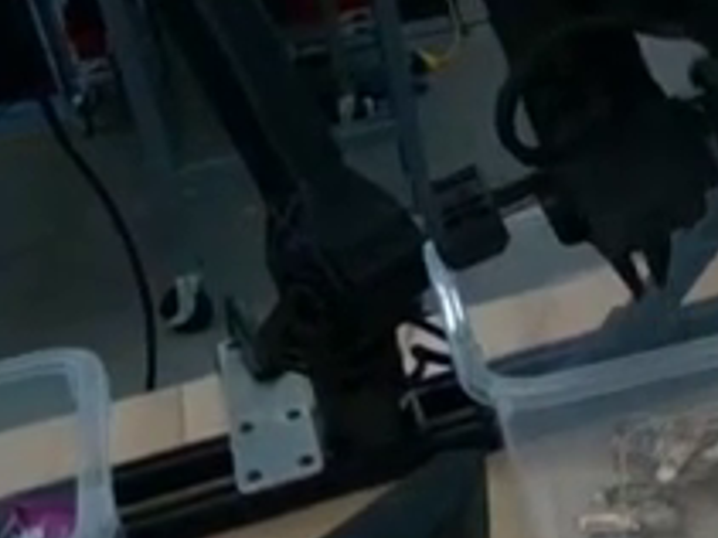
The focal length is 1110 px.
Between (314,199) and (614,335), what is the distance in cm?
18.4

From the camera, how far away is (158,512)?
0.66 metres

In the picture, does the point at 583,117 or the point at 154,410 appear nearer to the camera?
the point at 583,117

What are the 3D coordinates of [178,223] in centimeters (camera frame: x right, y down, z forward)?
(-47.9, -12.5, 322.3)

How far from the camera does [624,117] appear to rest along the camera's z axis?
0.46 m

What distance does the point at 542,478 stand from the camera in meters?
0.49

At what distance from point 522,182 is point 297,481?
0.807 feet

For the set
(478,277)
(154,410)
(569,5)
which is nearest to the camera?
(569,5)

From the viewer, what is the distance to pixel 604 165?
46.6 cm

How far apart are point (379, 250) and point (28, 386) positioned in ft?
0.60

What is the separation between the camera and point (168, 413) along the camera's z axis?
0.77 metres

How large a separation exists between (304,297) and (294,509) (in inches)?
5.05

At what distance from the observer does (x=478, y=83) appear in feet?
11.79

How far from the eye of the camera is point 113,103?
3.73 m

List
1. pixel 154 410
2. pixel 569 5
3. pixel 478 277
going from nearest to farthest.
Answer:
pixel 569 5, pixel 478 277, pixel 154 410

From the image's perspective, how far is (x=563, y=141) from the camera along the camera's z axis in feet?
1.54

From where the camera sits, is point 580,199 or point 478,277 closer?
point 580,199

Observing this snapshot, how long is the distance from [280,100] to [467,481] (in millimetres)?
524

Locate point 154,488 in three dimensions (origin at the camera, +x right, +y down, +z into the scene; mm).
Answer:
(-117, 130, 683)

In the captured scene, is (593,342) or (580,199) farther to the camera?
(593,342)

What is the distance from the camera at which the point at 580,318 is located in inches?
24.23

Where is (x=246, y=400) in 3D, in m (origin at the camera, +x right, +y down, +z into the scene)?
(-0.067, 0.082, 0.719)

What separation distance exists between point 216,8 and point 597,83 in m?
0.23
